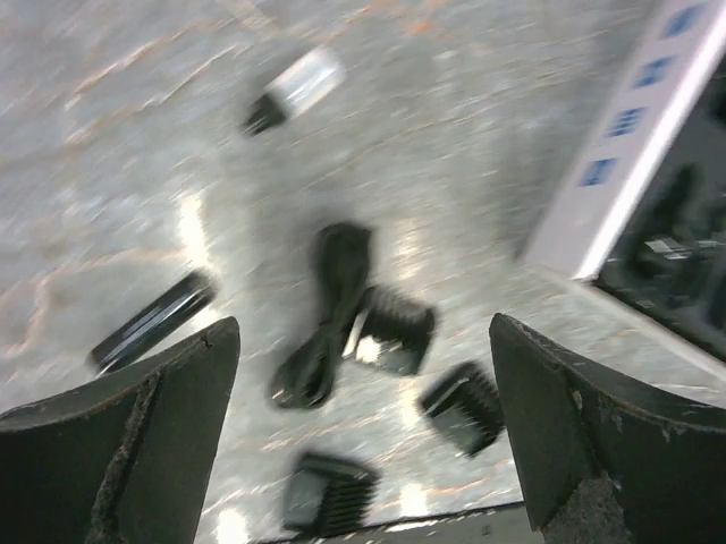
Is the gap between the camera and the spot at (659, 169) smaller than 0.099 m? No
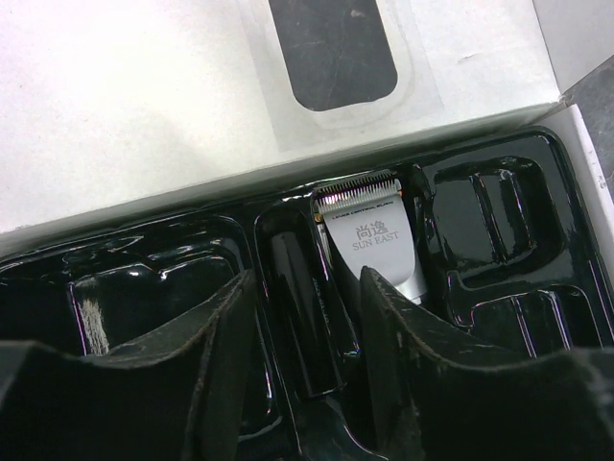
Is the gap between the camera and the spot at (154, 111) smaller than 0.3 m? Yes
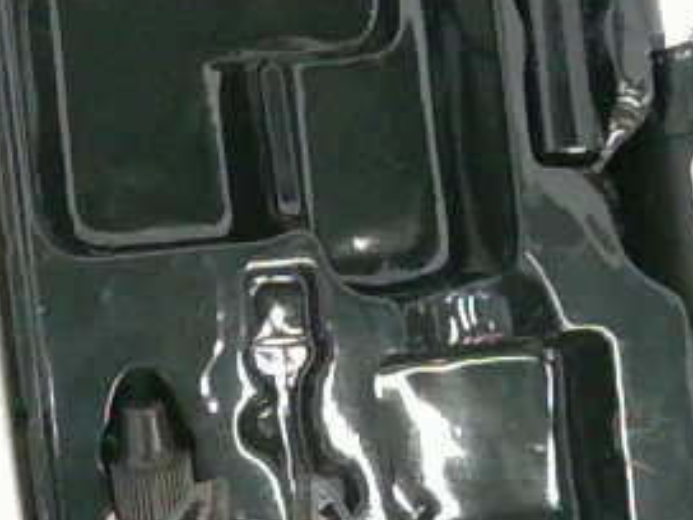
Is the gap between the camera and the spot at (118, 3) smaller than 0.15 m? No
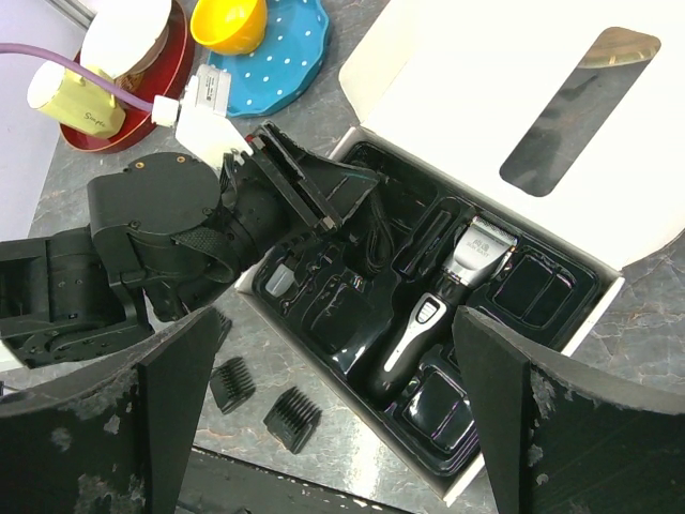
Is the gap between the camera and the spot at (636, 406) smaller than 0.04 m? No
